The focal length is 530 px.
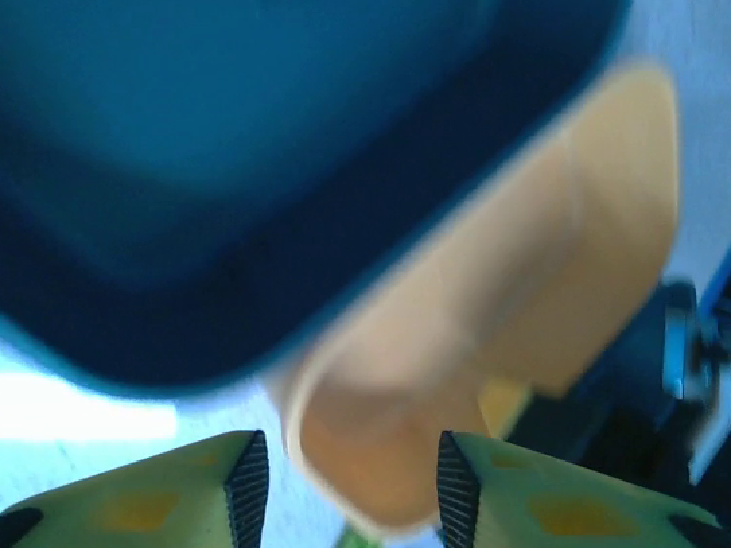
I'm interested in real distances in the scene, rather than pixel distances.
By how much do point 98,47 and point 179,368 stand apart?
0.348 feet

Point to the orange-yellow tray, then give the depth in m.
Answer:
(520, 278), 0.356 m

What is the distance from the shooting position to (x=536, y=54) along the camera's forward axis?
23.2 centimetres

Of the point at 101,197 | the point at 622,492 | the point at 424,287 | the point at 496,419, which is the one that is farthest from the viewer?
the point at 424,287

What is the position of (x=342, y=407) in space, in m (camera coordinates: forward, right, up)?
(0.298, -0.013, -0.075)

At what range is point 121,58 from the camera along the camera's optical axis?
167 mm

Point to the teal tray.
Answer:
(225, 143)

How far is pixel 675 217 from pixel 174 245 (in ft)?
0.98

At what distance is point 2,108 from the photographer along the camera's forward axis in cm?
15.3

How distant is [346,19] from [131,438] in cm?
20.2

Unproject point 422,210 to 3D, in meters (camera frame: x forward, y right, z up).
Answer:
(0.192, 0.021, 0.023)

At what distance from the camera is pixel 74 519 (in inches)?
2.34

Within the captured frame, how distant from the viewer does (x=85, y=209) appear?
0.585 ft

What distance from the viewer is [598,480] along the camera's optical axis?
0.235 ft

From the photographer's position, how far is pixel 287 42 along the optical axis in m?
0.20

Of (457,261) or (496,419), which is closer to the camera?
(496,419)

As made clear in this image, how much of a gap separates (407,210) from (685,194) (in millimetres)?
364

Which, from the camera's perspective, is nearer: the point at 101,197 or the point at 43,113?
the point at 43,113

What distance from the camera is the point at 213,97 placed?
0.19m
